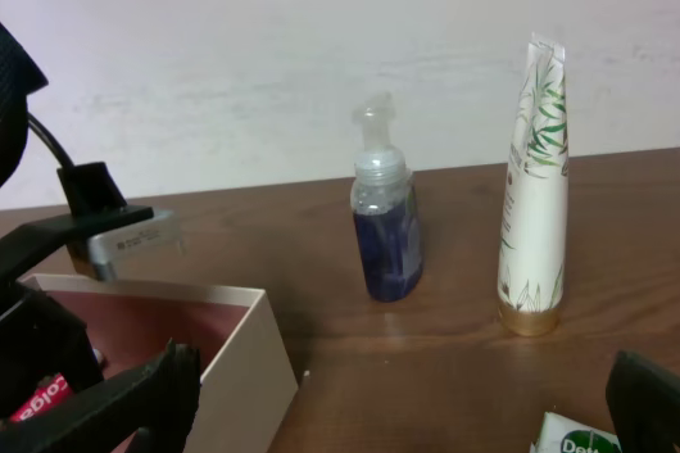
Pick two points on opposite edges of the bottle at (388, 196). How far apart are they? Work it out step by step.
Real span ≈ 5.6 cm
Edge pixels: (350, 201), (415, 193)
Span in pixels = √((415 - 350)² + (201 - 193)²) = 65 px
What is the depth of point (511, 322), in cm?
32.0
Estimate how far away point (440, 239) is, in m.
0.452
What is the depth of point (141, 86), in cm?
53.4
